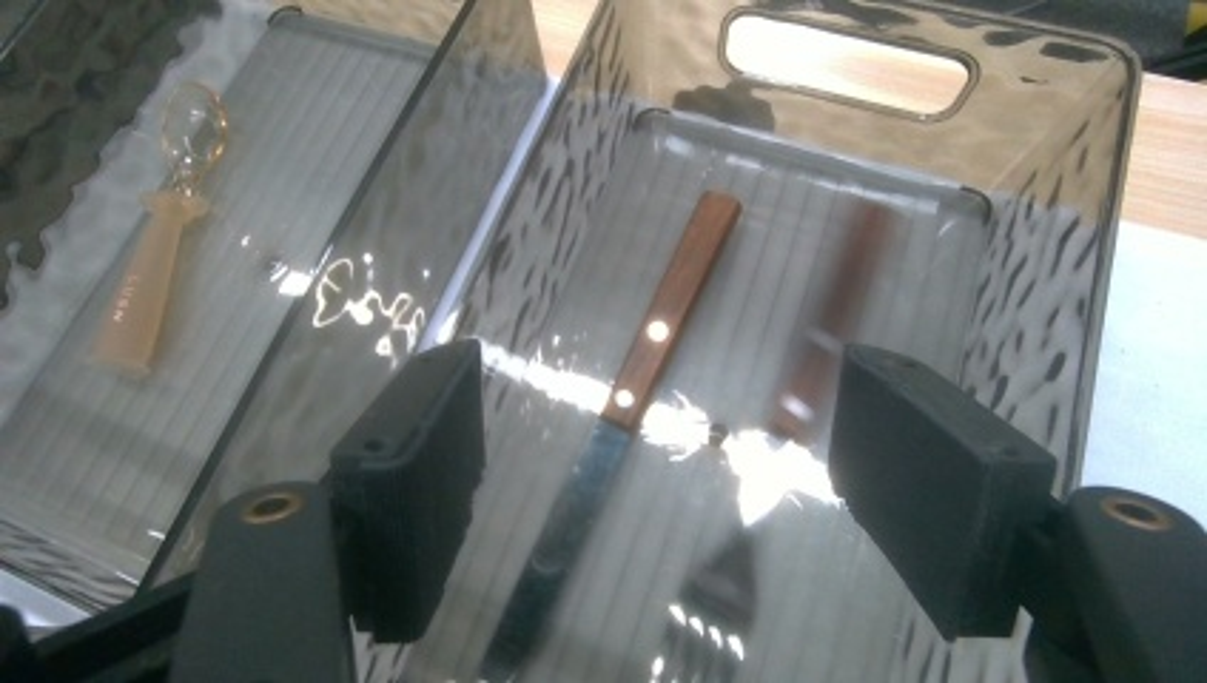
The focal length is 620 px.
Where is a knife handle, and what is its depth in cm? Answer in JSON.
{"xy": [718, 209], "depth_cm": 24.5}
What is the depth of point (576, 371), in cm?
23.4
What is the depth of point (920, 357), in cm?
22.5
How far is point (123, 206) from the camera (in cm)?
26.7
